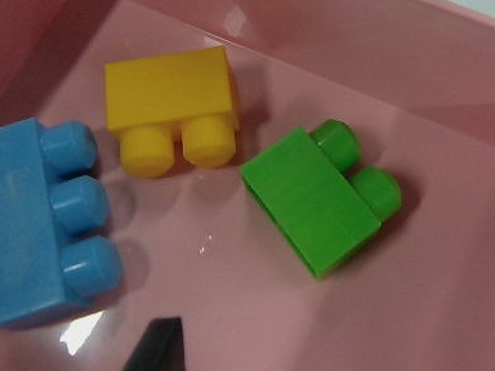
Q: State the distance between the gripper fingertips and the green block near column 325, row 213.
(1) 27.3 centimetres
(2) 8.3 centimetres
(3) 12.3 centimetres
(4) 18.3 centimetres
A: (3) 12.3 centimetres
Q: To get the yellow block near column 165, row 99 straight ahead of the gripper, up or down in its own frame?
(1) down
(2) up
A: (2) up
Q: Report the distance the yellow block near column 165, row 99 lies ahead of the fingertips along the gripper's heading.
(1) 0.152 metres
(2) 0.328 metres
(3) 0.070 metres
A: (1) 0.152 metres
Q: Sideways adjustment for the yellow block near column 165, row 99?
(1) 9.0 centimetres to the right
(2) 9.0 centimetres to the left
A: (2) 9.0 centimetres to the left
